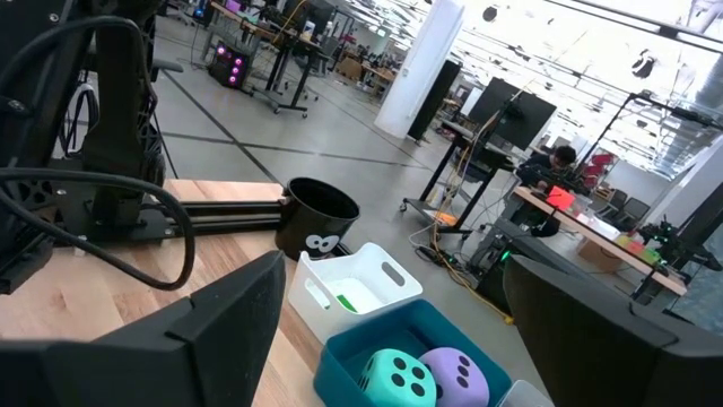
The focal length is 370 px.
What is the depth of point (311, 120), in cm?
542.4
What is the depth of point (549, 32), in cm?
508.8
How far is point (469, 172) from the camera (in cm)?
357.4
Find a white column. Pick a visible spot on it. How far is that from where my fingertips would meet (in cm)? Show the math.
Where the fingertips would meet: pixel (397, 267), depth ≈ 10.9 cm
White column: pixel (423, 63), depth ≈ 547.8 cm
Forward = object depth − fingertip depth = 547.8 − 10.9 = 536.9 cm
Right of the fingertips ≈ 91.0 cm
Down from the fingertips ≈ -212.4 cm
Straight-line distance = √(forward² + right² + down²) = √(536.9² + 91.0² + (-212.4)²) = 584.5 cm
